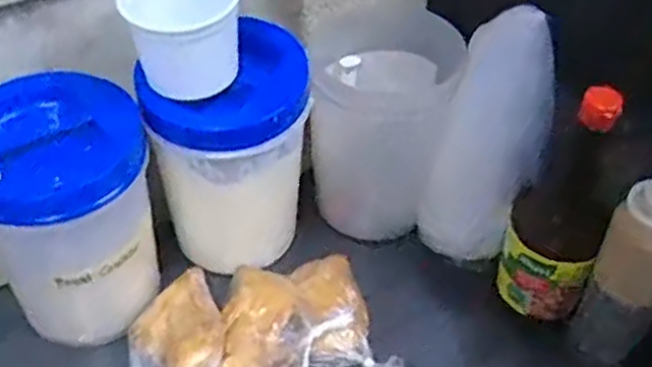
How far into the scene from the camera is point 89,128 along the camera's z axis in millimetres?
659

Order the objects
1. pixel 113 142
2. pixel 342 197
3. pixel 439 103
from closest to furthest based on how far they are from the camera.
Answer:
1. pixel 113 142
2. pixel 439 103
3. pixel 342 197

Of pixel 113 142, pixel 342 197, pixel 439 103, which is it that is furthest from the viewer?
pixel 342 197

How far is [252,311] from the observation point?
730 mm

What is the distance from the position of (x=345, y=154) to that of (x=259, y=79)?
0.452ft

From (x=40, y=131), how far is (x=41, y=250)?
0.117 meters

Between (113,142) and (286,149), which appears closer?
(113,142)

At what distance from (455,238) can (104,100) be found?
388 mm

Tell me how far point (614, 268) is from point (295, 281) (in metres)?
0.309

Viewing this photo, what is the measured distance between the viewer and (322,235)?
86.7 centimetres

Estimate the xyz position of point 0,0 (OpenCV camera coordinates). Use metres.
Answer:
(-0.281, -0.158, 0.632)

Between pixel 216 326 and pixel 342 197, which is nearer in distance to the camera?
pixel 216 326

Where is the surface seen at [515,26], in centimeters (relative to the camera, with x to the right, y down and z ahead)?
(16.1, -13.3, 62.9)

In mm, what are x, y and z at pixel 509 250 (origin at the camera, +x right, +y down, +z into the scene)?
(179, 66, 724)

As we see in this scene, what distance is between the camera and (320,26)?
2.615 ft

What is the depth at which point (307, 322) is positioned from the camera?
72.4 cm

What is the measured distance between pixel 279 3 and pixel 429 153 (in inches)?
8.75

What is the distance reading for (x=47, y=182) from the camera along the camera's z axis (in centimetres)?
61.1

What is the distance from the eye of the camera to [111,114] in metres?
0.669

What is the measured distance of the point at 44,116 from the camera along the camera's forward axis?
668 mm

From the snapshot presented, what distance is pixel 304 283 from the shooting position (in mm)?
765

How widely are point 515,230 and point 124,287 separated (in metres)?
0.386

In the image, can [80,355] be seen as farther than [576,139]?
Yes
